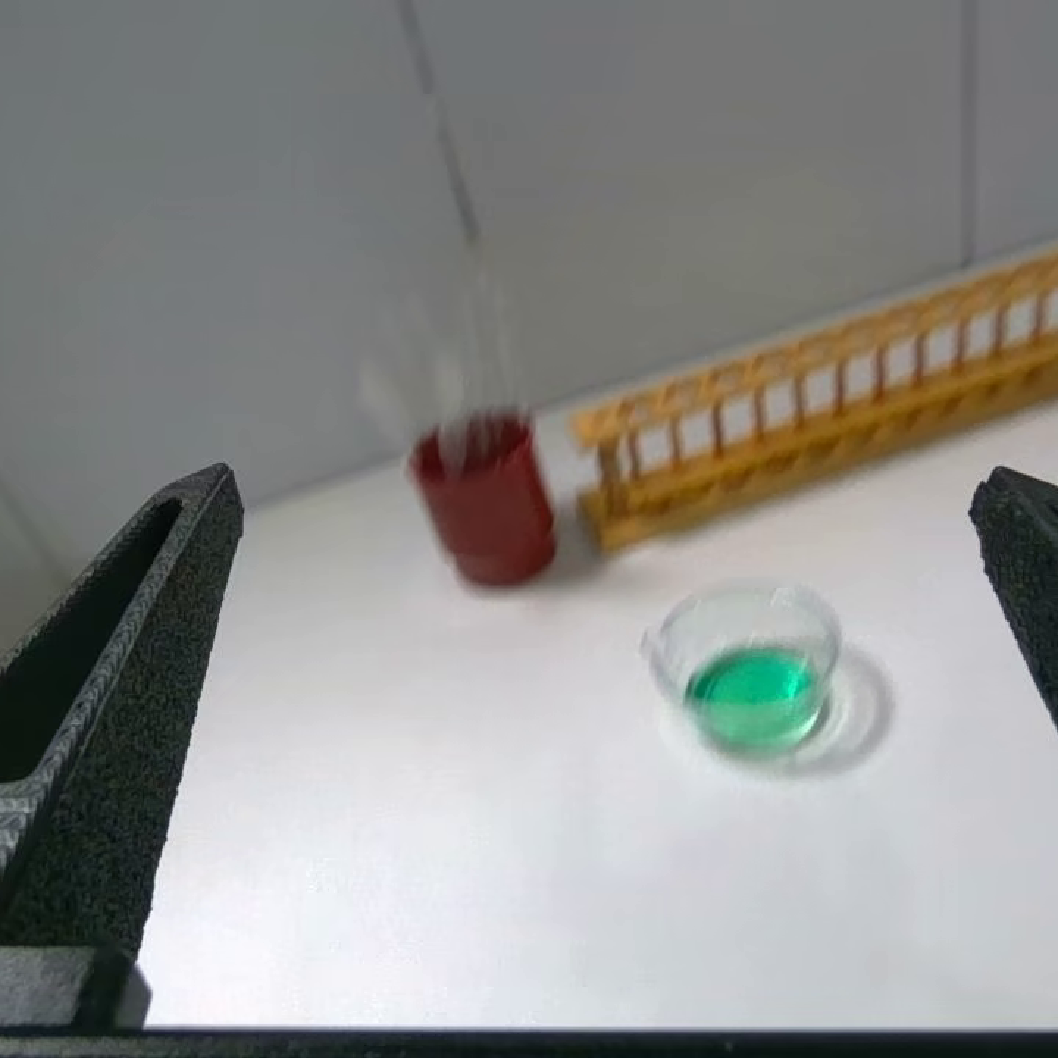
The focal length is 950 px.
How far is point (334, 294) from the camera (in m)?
0.702
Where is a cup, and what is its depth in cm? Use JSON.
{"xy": [482, 497], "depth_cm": 55.6}
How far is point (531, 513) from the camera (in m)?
0.575
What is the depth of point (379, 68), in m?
0.627
